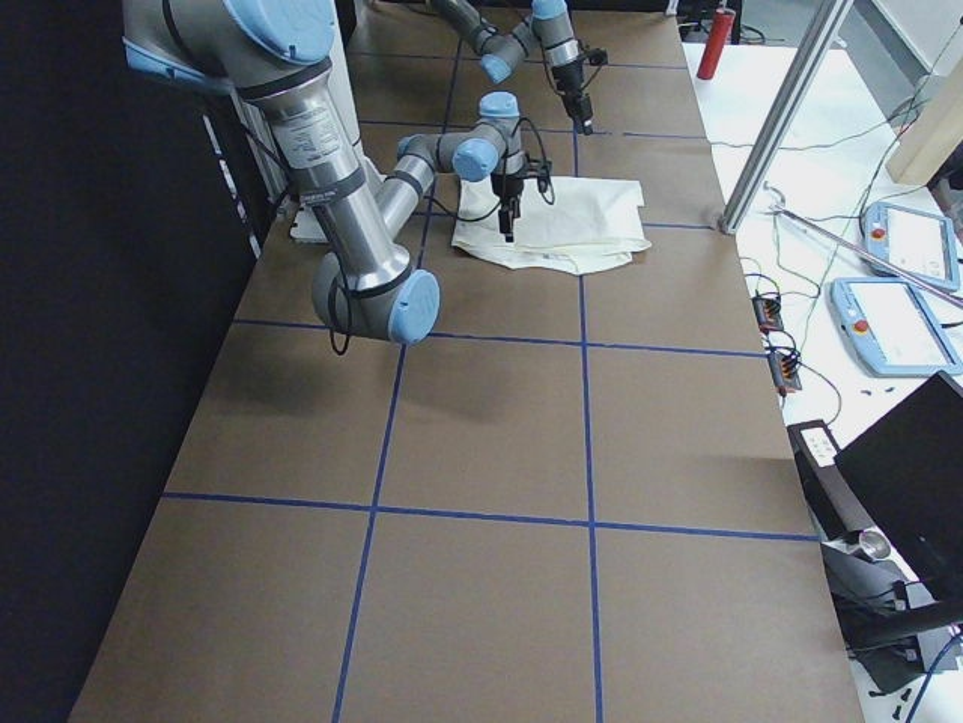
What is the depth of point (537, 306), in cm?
129.6
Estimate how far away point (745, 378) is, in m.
1.184
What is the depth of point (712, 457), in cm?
108.0
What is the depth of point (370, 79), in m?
1.854
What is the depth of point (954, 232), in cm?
156.4
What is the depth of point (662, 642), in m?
0.892
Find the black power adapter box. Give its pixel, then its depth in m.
(837, 509), 1.067 m
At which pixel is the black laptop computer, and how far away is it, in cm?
(905, 472), 87.8 cm
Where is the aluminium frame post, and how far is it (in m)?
(826, 26), 1.019 m
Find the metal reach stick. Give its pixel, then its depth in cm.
(855, 246), 153.1 cm
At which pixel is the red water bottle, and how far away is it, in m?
(716, 41), 1.966 m
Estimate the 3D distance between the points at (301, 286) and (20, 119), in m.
0.655
